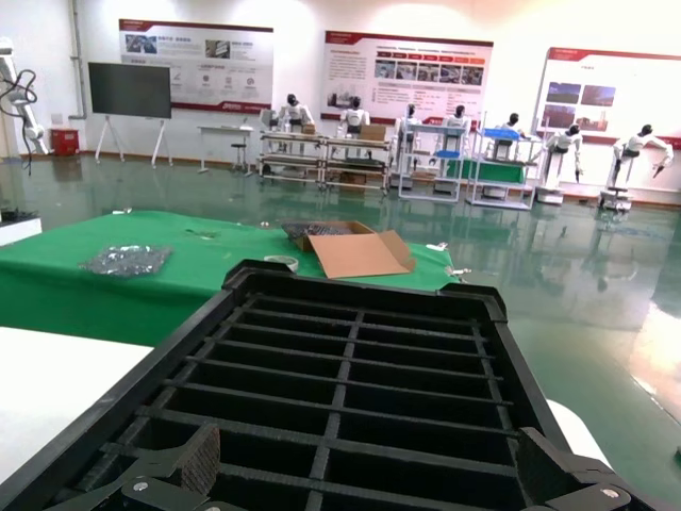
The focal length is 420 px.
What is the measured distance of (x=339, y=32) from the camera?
601.0 cm

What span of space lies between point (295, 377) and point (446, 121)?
242.45 inches

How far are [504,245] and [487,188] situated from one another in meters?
1.95

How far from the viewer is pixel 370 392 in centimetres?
36.7

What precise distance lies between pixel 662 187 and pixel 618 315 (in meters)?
4.43

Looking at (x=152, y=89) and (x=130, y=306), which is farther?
(x=152, y=89)

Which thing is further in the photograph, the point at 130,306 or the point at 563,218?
the point at 563,218

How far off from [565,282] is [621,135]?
3.83m

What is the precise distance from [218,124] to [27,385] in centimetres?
655.3

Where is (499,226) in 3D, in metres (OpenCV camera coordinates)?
(1.818, -0.372, 4.826)

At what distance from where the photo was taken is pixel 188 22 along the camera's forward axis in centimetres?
605.2

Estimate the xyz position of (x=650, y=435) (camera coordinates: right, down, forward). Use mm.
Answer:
(1288, 743, 1724)

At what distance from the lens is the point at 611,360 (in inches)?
90.41

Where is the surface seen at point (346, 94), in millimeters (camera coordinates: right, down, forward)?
(54, -2468, 6258)

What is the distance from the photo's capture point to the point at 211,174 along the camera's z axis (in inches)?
249.36

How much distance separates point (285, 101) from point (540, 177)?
3.90 meters

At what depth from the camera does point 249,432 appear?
0.30 meters

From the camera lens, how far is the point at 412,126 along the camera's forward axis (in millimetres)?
5715

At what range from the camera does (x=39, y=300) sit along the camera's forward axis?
2.851 feet

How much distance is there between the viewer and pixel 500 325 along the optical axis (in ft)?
1.53

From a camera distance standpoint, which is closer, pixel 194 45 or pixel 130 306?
pixel 130 306
